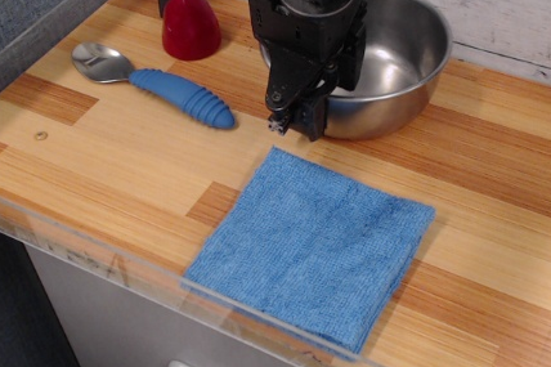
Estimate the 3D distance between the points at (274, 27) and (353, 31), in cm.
5.6
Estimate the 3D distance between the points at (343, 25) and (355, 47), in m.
0.037
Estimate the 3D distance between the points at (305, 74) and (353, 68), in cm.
6.3
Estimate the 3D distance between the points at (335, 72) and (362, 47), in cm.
3.4
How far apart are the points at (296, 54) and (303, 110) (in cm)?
3.1
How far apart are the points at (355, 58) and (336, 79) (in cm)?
3.3
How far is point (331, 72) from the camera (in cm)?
49.5
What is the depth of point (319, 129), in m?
0.459
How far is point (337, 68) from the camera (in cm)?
48.7
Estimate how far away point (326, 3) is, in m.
0.384
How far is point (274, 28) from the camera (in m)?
0.422
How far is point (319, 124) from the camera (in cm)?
45.3
